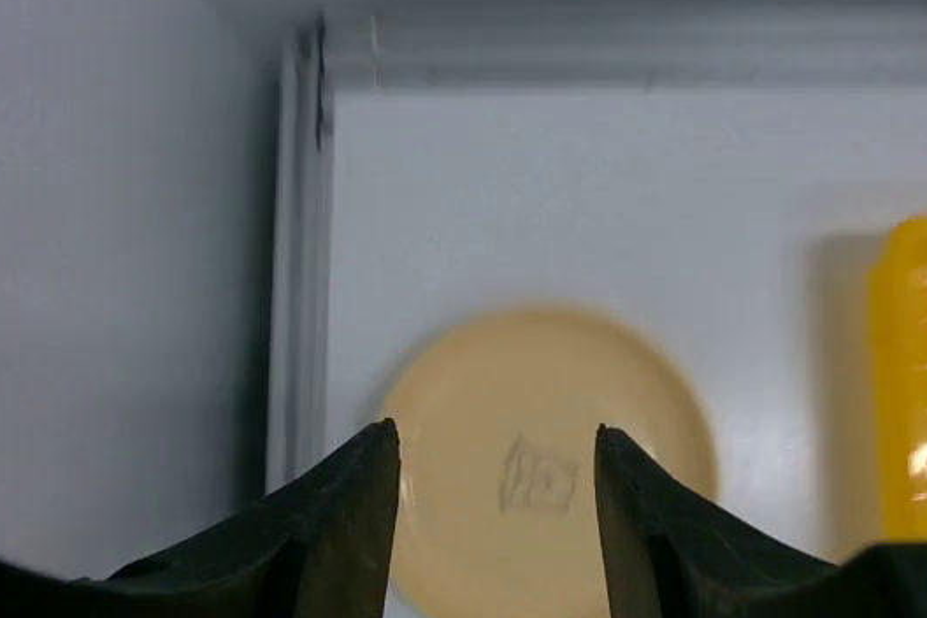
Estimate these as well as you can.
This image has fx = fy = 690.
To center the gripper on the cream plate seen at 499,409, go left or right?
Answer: Left
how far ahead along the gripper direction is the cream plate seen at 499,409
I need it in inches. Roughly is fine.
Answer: 7 in
